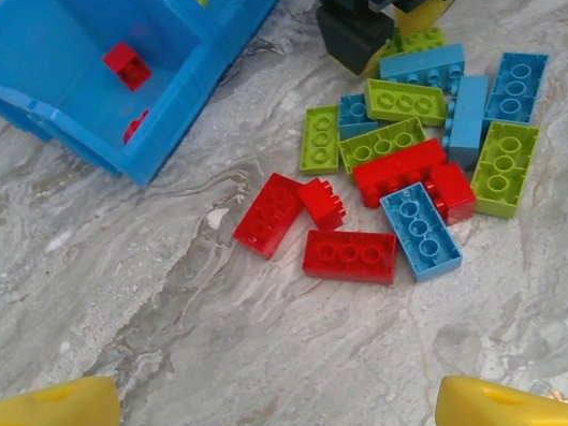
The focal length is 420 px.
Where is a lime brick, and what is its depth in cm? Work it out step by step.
Position in the image: (505, 163)
Edges: (488, 214), (517, 125)
Span in pixels = √((517 - 488)² + (214 - 125)²) = 94 px
Actual span ≈ 6.7 cm
Distance from the camera = focal length × actual span / span in pixels = 420 × 6.7 / 94 = 29.9 cm
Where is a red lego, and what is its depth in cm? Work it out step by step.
Position in the image: (337, 254)
Edges: (305, 250), (395, 260)
Span in pixels = √((395 - 305)² + (260 - 250)²) = 91 px
Actual span ≈ 6.4 cm
Distance from the camera = focal length × actual span / span in pixels = 420 × 6.4 / 91 = 29.5 cm
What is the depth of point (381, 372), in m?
0.282
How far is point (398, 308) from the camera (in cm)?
29.5
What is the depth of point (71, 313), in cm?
38.8
